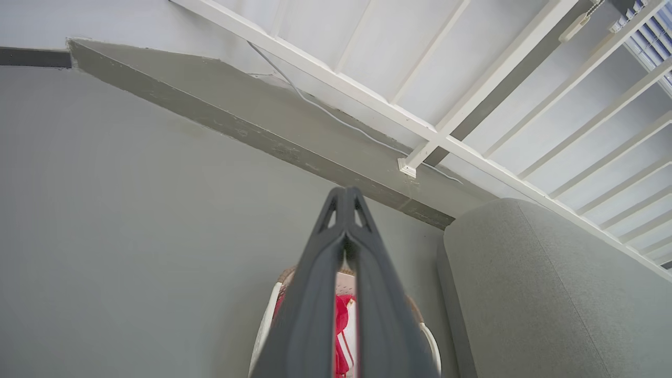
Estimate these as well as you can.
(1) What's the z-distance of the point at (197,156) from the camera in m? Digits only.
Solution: 0.623
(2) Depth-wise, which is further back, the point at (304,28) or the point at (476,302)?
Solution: point at (304,28)
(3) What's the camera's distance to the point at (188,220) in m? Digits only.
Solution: 0.514
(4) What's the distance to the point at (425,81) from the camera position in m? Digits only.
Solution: 0.952
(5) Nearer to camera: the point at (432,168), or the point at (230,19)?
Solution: point at (230,19)
